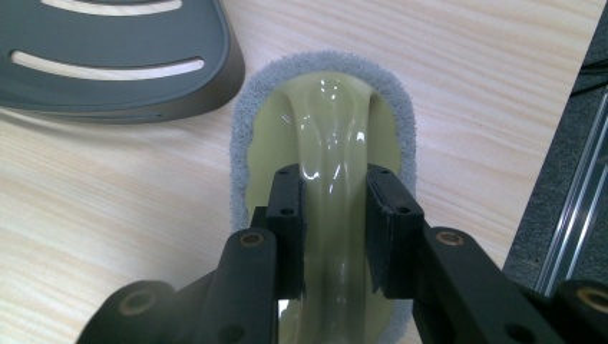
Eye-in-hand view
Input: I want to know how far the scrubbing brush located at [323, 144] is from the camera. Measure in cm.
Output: 10 centimetres from the camera.
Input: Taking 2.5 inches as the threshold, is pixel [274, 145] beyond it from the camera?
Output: yep
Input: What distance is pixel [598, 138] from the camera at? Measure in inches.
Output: Its depth is about 37 inches.
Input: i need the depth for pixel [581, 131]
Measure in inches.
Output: Maybe 37 inches.
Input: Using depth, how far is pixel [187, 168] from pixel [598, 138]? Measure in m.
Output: Roughly 1.23 metres.
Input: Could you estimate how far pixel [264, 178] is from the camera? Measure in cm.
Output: 14 centimetres.
